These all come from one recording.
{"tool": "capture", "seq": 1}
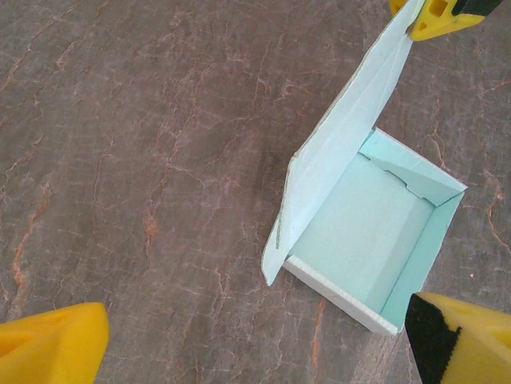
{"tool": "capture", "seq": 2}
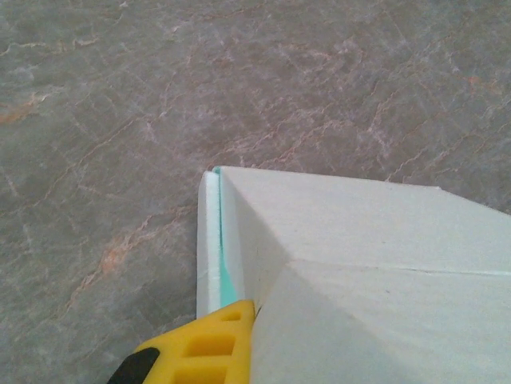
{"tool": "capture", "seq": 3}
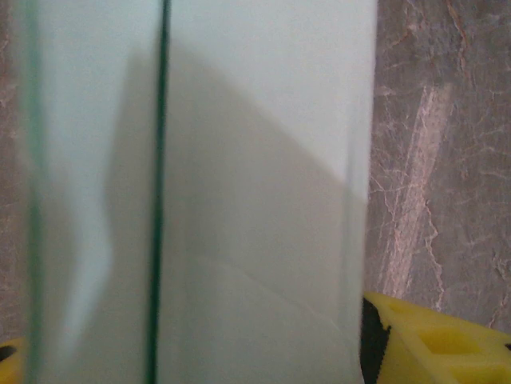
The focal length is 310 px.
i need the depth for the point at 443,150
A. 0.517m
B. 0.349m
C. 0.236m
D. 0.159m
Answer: D
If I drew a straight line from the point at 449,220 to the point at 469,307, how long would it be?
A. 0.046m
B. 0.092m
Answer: A
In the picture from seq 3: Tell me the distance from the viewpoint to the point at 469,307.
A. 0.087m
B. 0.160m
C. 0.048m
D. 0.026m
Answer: B
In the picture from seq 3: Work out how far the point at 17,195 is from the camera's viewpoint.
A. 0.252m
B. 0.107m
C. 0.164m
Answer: C
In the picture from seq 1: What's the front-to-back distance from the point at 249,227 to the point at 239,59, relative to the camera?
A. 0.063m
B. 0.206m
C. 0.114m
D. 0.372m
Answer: A
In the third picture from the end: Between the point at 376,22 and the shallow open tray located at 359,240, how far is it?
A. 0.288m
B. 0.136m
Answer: A
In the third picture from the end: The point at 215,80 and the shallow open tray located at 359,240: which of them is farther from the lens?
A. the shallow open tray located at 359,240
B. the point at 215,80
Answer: B
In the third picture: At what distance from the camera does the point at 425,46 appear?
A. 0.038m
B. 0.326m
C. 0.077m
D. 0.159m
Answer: D
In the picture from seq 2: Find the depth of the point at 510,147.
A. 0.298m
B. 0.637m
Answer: A
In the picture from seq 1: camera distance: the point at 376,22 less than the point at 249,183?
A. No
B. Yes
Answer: A
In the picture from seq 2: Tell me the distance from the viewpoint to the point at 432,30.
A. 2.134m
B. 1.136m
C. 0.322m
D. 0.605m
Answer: C
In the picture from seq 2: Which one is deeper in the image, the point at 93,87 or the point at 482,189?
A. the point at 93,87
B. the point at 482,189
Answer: B
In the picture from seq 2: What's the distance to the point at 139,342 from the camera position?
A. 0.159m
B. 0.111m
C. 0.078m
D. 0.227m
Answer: A
